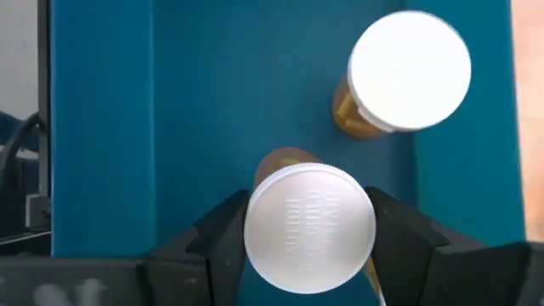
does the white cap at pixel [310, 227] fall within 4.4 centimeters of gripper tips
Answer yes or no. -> yes
